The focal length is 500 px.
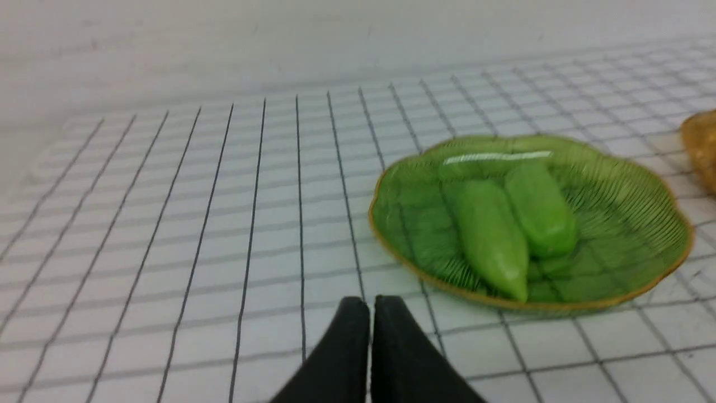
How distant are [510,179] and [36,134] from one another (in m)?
0.649

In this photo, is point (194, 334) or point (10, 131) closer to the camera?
point (194, 334)

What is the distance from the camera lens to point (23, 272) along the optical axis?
457mm

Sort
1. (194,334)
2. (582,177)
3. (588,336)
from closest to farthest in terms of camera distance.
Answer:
1. (588,336)
2. (194,334)
3. (582,177)

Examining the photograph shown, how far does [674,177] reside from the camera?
49.8 centimetres

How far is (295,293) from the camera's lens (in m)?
0.405

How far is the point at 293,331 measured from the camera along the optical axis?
1.217 feet

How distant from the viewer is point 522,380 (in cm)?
32.1

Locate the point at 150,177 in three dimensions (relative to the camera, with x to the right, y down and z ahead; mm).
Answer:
(-242, -35, 584)

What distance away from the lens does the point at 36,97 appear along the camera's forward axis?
0.735 m

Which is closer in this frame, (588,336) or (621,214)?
(588,336)

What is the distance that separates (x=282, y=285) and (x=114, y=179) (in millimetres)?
298

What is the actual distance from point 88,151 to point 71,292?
287 millimetres

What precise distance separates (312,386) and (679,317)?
1.186 ft

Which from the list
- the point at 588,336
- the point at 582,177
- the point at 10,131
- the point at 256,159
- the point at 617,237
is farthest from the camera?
the point at 10,131

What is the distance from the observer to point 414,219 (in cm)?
46.9

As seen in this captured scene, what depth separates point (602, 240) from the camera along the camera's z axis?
425mm

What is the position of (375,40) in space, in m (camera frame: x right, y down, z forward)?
(0.022, -0.250, 0.753)

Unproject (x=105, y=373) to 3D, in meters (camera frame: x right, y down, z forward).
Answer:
(-0.177, 0.115, 0.354)

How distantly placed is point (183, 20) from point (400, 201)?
44.2 centimetres

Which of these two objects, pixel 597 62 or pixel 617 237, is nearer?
pixel 617 237

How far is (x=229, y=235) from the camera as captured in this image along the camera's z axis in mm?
478

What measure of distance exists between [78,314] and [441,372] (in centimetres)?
40.7
